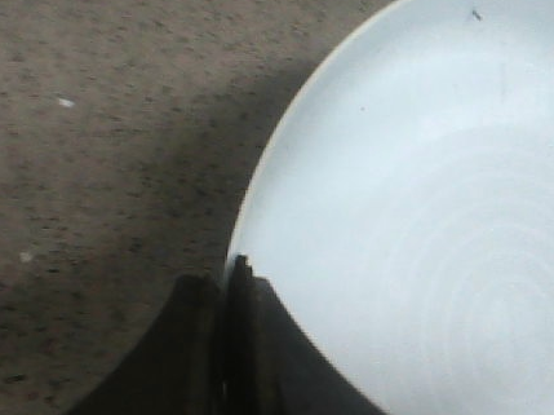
Question: depth from camera for pixel x=51, y=18
[1] 242 mm
[2] 141 mm
Answer: [1] 242 mm

Question: I'd like the distance from the camera to pixel x=30, y=354.
[1] 207 mm
[2] 119 mm
Answer: [1] 207 mm

Question: Report the point-to-point distance between pixel x=240, y=194 and pixel x=13, y=157.
[1] 85 mm
[2] 187 mm
Answer: [1] 85 mm

Question: I need to know which of pixel x=240, y=194 and pixel x=514, y=181 is farther from the camera.
[1] pixel x=240, y=194
[2] pixel x=514, y=181
Answer: [1] pixel x=240, y=194

Question: Camera-to-pixel x=244, y=110 range?
[1] 370 mm
[2] 257 mm
Answer: [2] 257 mm

Question: Depth of pixel x=13, y=157 from the viewer?
[1] 384 mm
[2] 222 mm
Answer: [2] 222 mm

